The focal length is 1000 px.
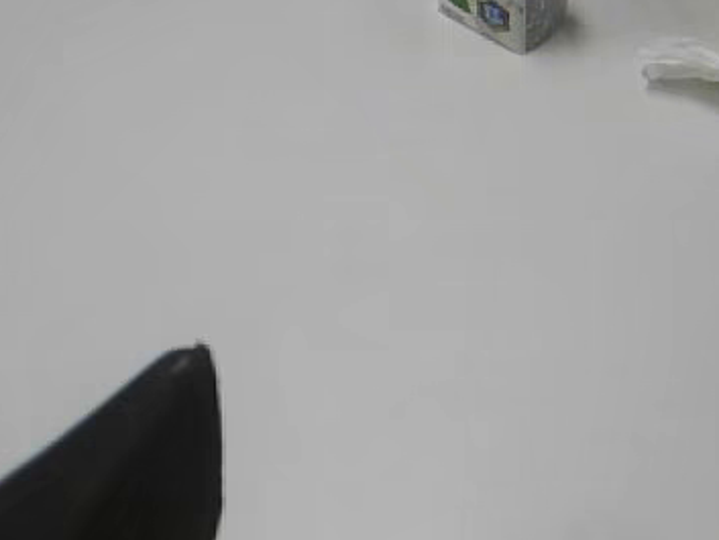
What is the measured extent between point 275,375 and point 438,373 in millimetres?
64

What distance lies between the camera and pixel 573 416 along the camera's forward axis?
1.253 feet

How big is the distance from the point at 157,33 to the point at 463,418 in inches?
10.98

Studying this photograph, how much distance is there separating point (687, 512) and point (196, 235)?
0.762ft

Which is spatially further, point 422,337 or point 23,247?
point 23,247

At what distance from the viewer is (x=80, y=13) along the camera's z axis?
0.550 m

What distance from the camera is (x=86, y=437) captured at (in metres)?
0.100

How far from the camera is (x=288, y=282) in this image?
0.431m

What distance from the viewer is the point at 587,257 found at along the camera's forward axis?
0.426 metres

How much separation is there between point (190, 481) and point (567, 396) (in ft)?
0.959

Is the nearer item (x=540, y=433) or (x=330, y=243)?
(x=540, y=433)

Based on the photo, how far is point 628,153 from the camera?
1.512ft

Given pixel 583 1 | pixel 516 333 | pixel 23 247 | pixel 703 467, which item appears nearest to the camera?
pixel 703 467

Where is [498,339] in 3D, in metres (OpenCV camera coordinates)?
(0.056, 0.028, 0.405)

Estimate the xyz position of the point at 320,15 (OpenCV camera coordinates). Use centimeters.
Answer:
(-2.2, -13.9, 53.9)

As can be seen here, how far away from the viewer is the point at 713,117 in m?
0.471

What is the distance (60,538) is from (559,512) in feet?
0.977

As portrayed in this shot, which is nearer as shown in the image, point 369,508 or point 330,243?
point 369,508

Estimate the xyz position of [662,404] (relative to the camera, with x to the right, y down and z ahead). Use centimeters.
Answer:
(11.6, 5.2, 38.2)

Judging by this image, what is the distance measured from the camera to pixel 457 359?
40.1 cm

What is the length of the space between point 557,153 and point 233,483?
208mm

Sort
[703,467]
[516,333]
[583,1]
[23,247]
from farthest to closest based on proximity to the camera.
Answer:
[583,1] → [23,247] → [516,333] → [703,467]

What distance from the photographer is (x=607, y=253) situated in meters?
0.427
